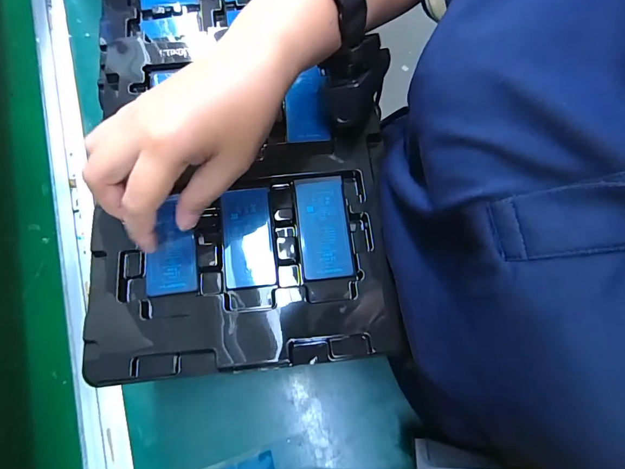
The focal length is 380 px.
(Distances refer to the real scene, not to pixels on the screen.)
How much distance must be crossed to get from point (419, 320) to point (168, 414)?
0.916ft

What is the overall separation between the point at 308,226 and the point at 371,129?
92 millimetres

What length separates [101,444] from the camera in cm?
37.2

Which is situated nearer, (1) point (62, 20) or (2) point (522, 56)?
(2) point (522, 56)

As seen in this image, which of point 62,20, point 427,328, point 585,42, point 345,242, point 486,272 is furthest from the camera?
point 62,20

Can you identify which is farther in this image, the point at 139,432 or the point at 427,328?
the point at 139,432

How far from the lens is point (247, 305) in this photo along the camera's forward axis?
0.865 feet

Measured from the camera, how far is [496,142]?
0.17m

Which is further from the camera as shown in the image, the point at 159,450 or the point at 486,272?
the point at 159,450

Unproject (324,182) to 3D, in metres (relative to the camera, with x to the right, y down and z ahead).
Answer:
(0.009, -0.040, 0.290)

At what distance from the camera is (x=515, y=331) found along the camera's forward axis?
0.16 m

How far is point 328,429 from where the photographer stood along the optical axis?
1.239 ft

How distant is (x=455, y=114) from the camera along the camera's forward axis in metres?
0.17

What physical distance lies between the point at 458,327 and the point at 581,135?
0.10m

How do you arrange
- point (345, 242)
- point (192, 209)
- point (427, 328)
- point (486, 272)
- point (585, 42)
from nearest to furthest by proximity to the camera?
point (585, 42), point (486, 272), point (427, 328), point (192, 209), point (345, 242)

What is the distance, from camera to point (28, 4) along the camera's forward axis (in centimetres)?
54.7

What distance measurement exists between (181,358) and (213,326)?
0.03m

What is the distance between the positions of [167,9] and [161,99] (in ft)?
1.25

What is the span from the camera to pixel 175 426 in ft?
1.22

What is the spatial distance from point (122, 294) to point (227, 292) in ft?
0.23

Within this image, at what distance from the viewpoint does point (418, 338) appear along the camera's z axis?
0.22m

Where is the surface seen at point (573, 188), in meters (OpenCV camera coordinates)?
(0.098, -0.018, 0.147)

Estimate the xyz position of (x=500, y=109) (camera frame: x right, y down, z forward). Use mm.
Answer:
(78, -52, 161)
